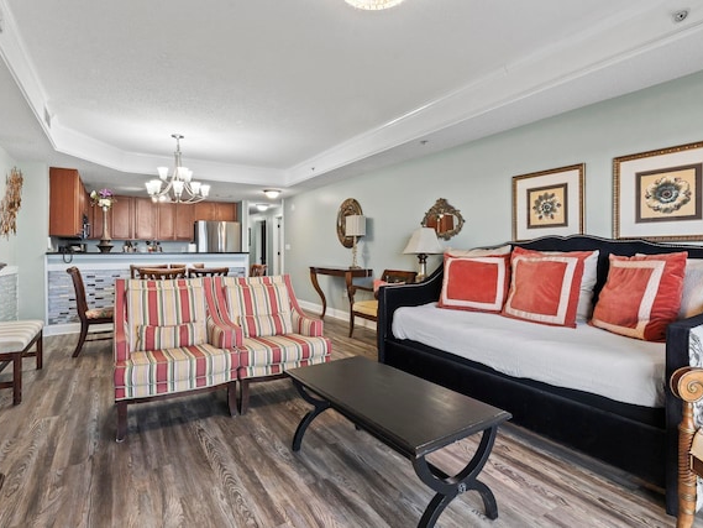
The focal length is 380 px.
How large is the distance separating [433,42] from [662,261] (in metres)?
1.91

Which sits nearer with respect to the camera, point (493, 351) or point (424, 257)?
point (493, 351)

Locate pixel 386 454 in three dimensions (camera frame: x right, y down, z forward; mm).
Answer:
(183, 1014, 2053)

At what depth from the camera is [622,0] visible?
6.90 feet

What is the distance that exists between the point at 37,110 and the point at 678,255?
4567 millimetres

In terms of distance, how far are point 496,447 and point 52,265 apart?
5192mm

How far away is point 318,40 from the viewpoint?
2.46 meters

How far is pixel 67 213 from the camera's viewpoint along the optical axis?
488 cm

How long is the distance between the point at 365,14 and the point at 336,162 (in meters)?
2.84

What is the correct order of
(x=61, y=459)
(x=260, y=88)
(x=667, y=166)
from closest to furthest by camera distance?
1. (x=61, y=459)
2. (x=667, y=166)
3. (x=260, y=88)

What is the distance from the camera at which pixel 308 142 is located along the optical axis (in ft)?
15.6

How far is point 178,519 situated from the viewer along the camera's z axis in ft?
5.00

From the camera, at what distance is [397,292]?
130 inches

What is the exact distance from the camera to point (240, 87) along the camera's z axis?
3.14 meters

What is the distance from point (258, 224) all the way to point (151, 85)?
7.44 meters

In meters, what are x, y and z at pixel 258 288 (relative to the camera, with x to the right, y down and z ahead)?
(-0.75, 0.20, 3.10)

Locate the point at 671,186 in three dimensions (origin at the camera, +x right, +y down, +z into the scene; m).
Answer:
(2.10, -0.51, 2.56)

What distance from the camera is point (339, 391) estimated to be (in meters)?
1.81

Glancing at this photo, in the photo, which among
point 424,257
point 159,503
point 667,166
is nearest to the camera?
point 159,503

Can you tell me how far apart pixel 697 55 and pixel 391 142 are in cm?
242

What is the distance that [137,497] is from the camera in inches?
65.3

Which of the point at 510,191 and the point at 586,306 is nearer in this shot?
the point at 586,306

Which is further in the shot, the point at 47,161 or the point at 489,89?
the point at 47,161
